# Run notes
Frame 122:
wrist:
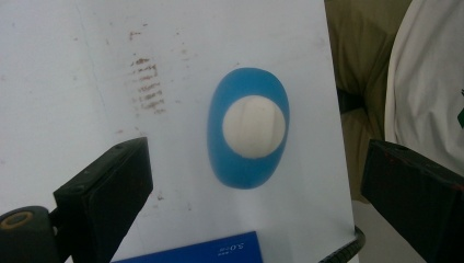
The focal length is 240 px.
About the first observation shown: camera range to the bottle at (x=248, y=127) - 12.5 cm
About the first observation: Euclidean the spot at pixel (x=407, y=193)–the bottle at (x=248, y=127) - 7.3 cm
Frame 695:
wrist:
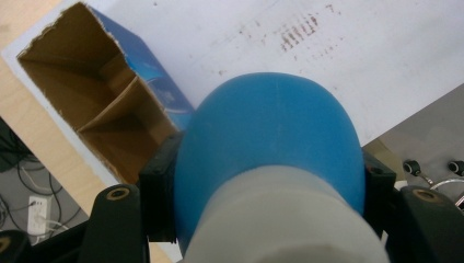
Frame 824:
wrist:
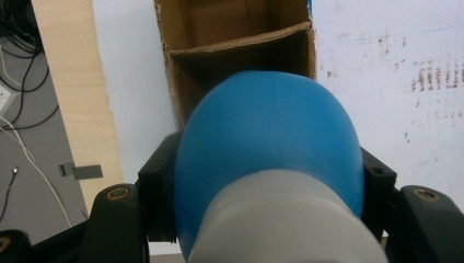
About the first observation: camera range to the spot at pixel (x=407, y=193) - 7.3 cm
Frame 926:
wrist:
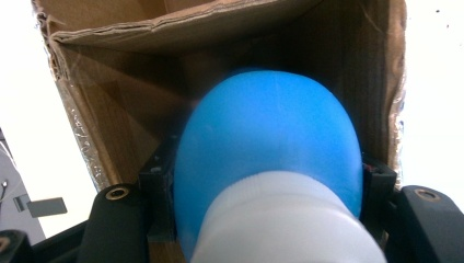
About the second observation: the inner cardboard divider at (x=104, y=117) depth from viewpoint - 28.7 cm
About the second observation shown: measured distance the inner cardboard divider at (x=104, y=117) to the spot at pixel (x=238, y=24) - 26.1 cm
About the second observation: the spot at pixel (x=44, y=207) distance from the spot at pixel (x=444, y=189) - 201.7 cm
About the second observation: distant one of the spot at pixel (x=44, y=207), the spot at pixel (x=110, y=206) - the spot at pixel (x=44, y=207)
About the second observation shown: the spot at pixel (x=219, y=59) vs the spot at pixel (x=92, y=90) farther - the spot at pixel (x=219, y=59)
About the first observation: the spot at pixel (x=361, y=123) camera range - 46.6 cm
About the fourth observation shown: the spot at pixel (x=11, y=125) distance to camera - 26.7 cm
